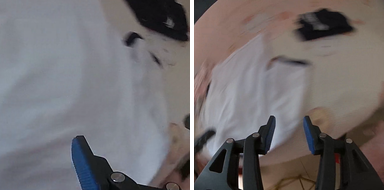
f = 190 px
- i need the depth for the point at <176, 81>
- roughly 0.406 metres
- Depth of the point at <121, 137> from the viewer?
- roughly 0.252 metres
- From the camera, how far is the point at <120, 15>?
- roughly 0.400 metres
